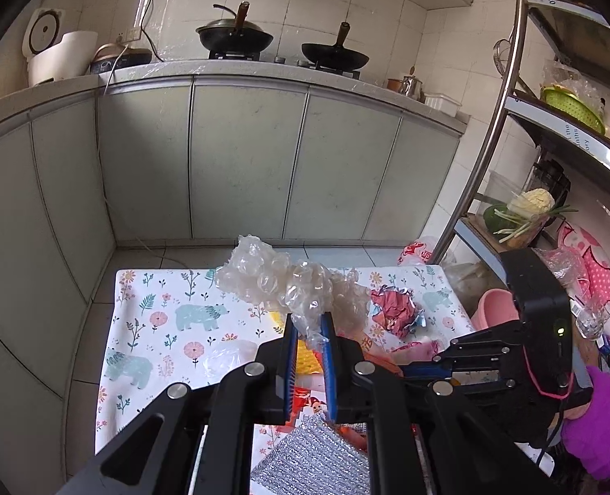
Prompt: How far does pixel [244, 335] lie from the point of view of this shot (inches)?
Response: around 10.4 in

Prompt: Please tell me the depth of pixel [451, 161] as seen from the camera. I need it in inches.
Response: around 41.7 in

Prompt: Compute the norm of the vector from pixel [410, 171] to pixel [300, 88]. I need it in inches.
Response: around 24.2 in

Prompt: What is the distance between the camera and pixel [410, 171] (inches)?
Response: around 41.3 in

